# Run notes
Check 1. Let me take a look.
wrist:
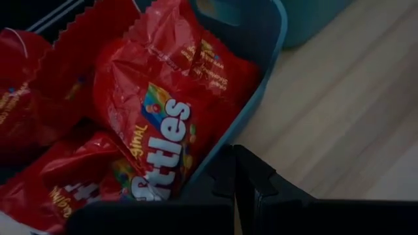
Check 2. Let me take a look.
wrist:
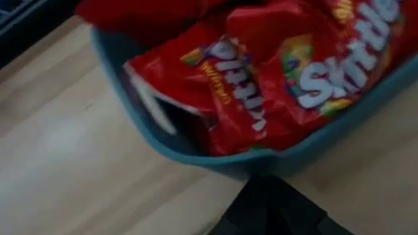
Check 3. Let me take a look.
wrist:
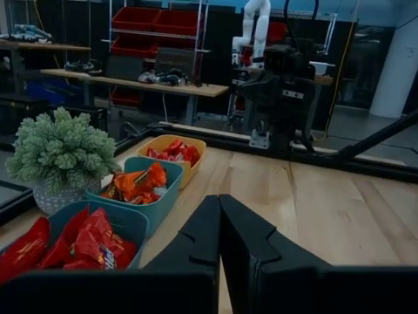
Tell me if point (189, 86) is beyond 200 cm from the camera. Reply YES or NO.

YES

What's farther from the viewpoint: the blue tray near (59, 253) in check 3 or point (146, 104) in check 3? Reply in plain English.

Point (146, 104) in check 3 is the more distant one.

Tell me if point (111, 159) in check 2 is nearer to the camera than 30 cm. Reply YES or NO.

YES

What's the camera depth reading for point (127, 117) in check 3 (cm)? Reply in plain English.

The camera is 368.8 cm from point (127, 117) in check 3.

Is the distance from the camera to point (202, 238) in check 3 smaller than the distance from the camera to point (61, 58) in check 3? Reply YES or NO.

YES

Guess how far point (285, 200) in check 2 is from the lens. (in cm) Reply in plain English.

It's about 8.2 cm away.

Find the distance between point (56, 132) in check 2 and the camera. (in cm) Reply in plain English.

It's 20.5 cm away.

